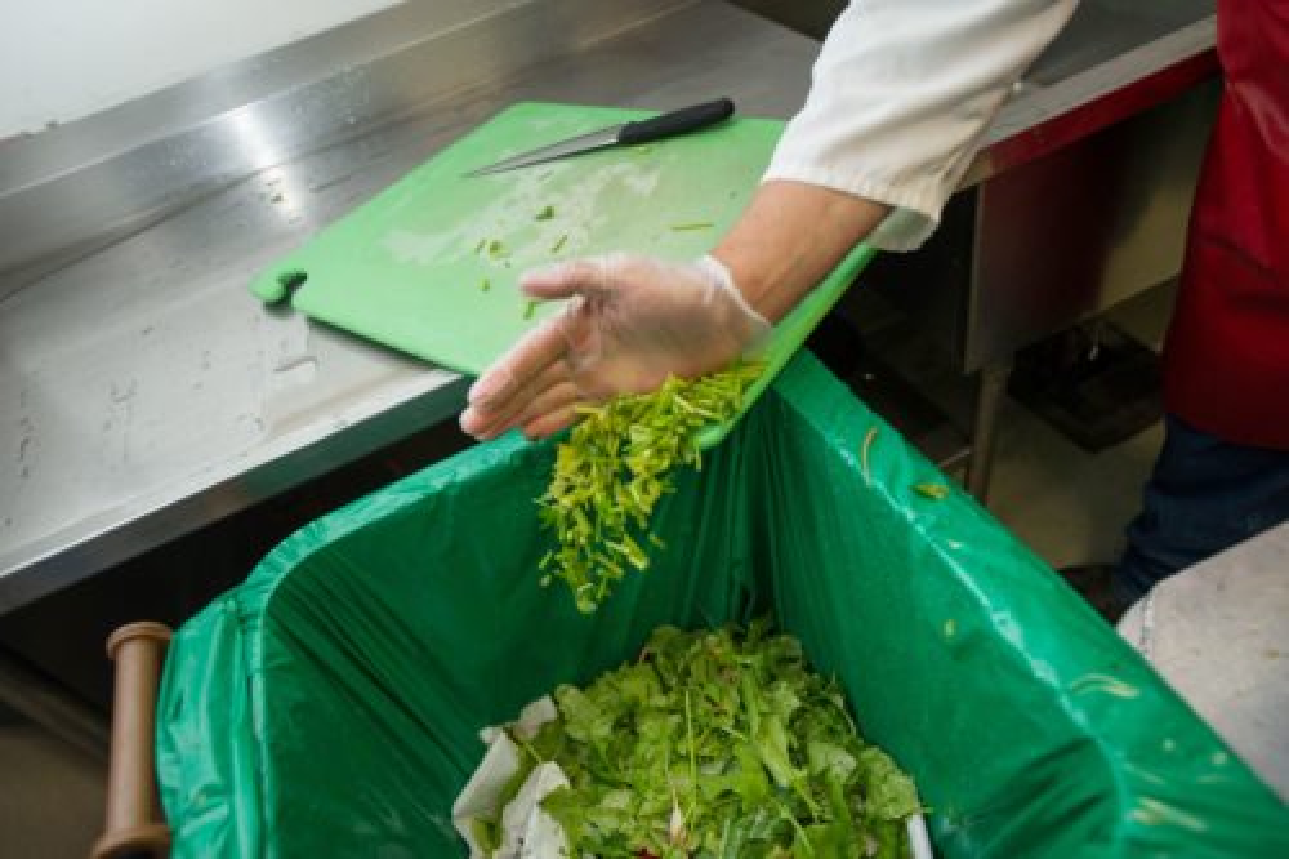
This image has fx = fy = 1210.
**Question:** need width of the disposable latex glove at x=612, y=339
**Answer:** 0.086 metres

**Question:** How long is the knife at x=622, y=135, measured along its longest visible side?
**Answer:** 0.213 metres

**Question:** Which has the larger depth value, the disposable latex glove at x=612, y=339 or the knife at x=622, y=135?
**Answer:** The knife

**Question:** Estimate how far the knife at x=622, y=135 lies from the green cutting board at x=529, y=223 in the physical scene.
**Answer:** 0.111 metres

